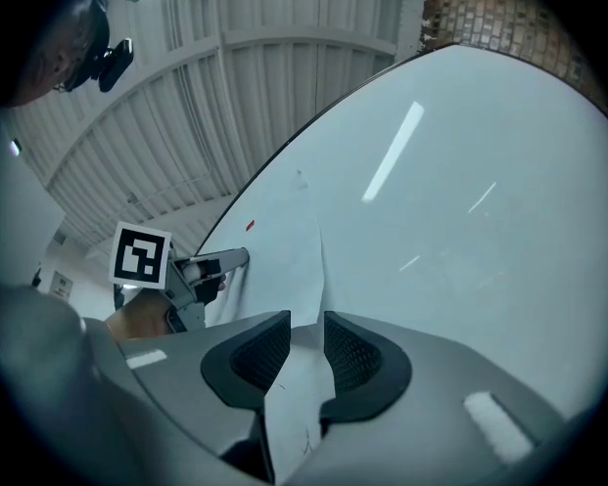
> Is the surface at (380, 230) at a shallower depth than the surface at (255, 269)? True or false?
true
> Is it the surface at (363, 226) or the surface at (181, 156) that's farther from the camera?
the surface at (181, 156)
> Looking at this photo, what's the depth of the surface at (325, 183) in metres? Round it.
about 0.18m
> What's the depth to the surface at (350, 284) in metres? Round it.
about 0.12m
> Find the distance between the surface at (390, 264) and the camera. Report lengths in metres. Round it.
about 0.10m
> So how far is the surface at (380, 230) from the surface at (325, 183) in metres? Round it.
about 0.10m
